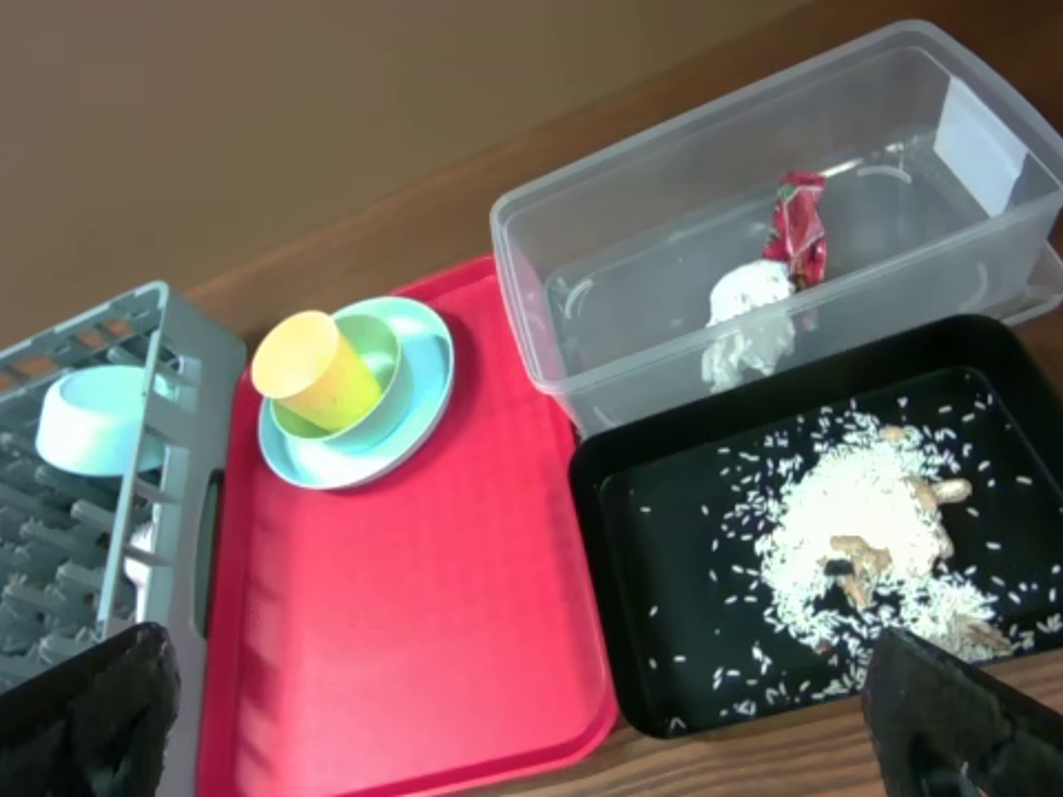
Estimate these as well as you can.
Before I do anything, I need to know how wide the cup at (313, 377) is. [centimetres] approximately 6.8 cm
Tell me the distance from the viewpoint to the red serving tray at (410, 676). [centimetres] approximately 46.7 cm
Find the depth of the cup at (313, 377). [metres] approximately 0.515 m
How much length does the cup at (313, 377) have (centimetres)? approximately 9.6 cm
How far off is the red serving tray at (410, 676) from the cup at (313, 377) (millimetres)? approximately 216 mm
